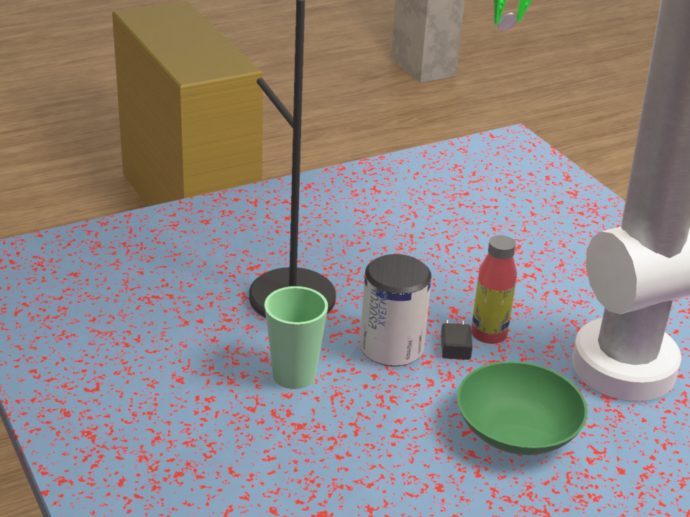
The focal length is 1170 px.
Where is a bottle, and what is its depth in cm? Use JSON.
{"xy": [495, 291], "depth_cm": 133.3}
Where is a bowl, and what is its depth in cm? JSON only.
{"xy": [522, 407], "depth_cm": 127.8}
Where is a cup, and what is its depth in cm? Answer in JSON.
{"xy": [295, 337], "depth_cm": 124.1}
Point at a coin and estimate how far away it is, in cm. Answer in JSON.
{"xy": [507, 21], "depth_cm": 142.6}
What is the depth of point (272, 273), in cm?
144.9
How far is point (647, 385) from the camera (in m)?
1.285
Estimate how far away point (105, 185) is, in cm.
292.5
